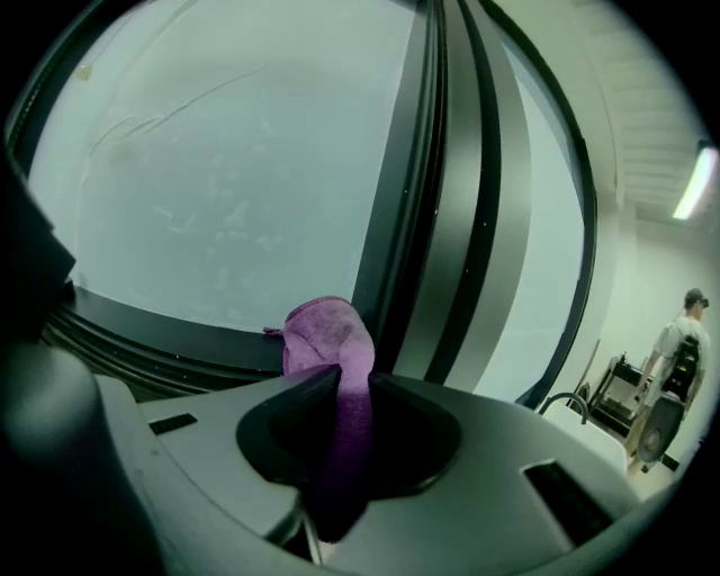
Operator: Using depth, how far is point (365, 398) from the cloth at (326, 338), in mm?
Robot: about 47 mm
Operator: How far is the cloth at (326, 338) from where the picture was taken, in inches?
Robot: about 4.4 in
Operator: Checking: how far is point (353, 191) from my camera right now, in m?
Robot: about 0.145 m
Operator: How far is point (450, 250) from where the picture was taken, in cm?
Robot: about 8.8 cm
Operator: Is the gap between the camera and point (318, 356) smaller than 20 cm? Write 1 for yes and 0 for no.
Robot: 1
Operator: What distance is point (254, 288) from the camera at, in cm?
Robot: about 13.9 cm
